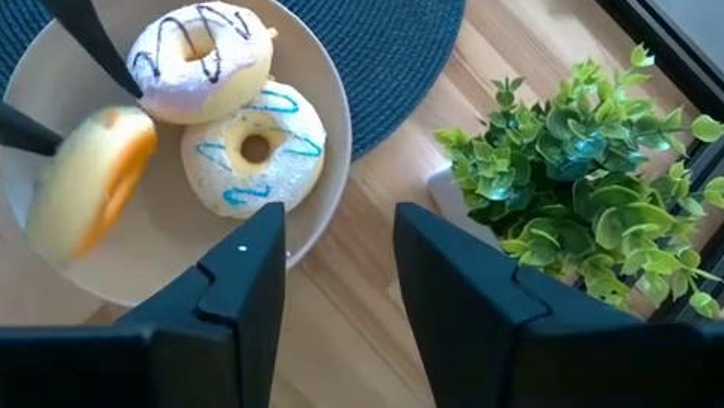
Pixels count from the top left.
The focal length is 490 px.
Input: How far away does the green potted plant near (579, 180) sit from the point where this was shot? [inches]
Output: 8.3 in
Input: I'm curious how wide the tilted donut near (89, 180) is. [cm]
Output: 3.8 cm
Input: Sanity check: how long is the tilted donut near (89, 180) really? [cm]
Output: 7.8 cm
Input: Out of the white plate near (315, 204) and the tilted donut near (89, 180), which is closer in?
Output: The tilted donut
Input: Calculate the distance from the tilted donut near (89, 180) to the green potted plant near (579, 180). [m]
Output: 0.216 m
